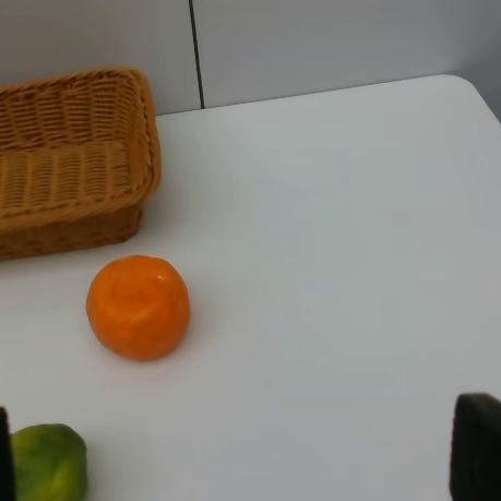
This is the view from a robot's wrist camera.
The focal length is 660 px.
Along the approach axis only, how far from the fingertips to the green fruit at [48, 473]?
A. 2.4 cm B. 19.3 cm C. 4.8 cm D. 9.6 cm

B. 19.3 cm

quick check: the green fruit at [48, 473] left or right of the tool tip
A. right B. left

B. left

